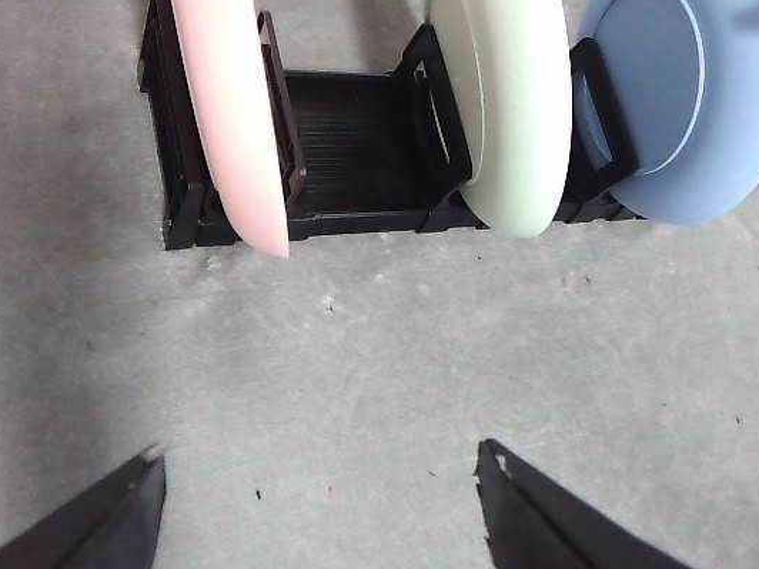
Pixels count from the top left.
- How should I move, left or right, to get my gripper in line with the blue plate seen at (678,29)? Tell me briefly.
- right
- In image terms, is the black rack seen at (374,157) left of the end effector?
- nope
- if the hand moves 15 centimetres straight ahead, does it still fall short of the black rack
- yep
